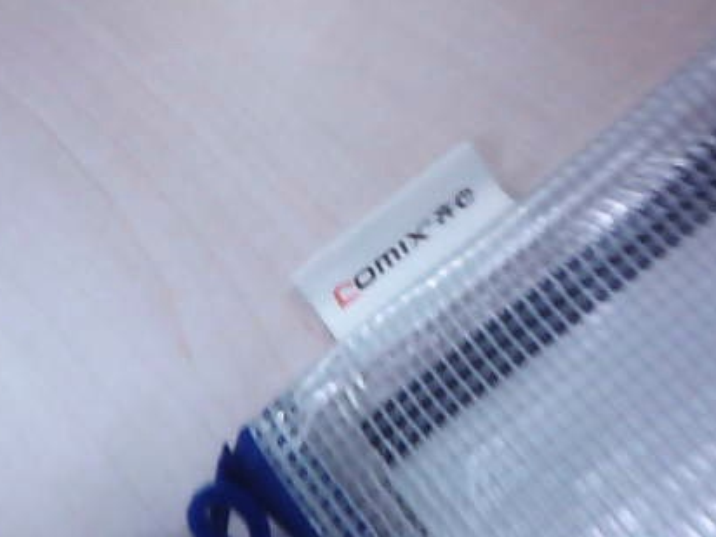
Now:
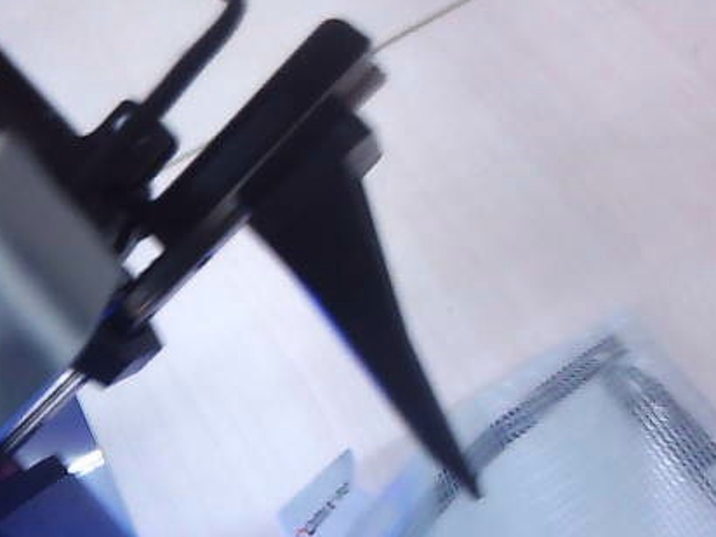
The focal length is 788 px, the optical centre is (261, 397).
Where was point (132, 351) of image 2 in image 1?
moved
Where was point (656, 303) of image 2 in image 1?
out of view
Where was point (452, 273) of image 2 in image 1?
out of view
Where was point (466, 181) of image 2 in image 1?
out of view
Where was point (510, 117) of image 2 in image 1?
out of view
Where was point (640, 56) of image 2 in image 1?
out of view
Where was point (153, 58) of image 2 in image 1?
out of view
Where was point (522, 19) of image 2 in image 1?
out of view
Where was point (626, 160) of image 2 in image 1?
out of view
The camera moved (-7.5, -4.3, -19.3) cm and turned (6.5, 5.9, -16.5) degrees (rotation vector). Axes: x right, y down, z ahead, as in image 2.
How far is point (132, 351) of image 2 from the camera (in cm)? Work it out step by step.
Same point in image 1: it moved, so can't triangulate
Depth by eye ≈ 17.9 cm
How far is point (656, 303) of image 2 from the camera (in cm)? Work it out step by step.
Same point in image 1: out of view, so can't triangulate
Depth by eye ≈ 36.3 cm
